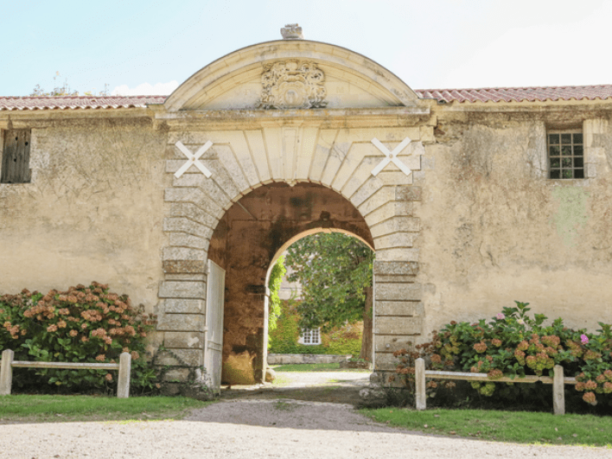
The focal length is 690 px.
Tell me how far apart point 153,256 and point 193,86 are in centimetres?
274

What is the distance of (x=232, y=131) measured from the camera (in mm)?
10907

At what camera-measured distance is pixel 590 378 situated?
28.5ft

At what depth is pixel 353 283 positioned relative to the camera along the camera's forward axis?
22.4 meters

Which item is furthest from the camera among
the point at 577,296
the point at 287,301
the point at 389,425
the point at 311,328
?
the point at 287,301

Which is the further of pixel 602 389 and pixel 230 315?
pixel 230 315

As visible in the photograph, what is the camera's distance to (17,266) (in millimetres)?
10927

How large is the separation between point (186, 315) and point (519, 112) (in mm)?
5964

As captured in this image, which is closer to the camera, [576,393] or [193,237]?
[576,393]

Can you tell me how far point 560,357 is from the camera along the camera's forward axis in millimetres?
8944

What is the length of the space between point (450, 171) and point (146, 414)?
5.66 metres

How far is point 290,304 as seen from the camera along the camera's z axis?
29449mm

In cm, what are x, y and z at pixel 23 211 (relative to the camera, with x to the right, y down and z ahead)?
(-455, -29, 1106)

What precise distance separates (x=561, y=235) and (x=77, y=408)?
7168 mm

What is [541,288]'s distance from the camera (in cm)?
1023

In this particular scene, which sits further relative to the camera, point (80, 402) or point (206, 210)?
point (206, 210)

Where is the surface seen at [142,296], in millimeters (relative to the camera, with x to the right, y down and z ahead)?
(-2530, 1041, 10640)

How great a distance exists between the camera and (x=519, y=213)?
10.5 metres

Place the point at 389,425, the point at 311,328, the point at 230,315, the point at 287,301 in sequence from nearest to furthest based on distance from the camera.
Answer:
the point at 389,425, the point at 230,315, the point at 311,328, the point at 287,301

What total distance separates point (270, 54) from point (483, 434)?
21.0 feet

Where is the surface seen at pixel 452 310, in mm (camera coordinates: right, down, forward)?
(2158, 1197, 10242)

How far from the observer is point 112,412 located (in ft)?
27.3

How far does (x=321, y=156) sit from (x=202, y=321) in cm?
315
